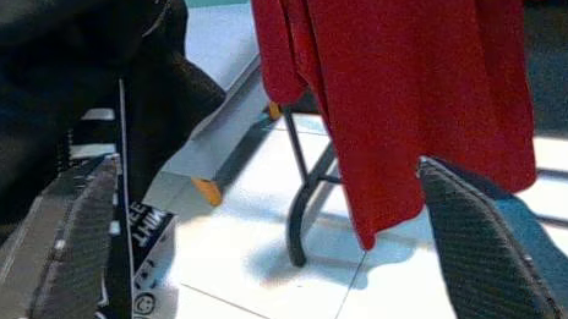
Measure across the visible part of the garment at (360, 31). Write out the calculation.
True size ≈ 35.2 cm
Edges: (261, 48), (521, 5)
Size in pixels = √((521 - 261)² + (48 - 5)²) = 264 px
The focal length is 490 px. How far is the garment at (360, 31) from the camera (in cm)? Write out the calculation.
Depth = focal length × true size / size in pixels = 490 × 35.2 / 264 = 65.3 cm
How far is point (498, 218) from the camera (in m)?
0.083
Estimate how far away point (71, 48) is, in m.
0.167
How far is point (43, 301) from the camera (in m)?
0.070
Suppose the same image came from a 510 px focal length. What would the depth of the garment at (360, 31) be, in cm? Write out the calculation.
Depth = focal length × true size / size in pixels = 510 × 35.2 / 264 = 68.0 cm
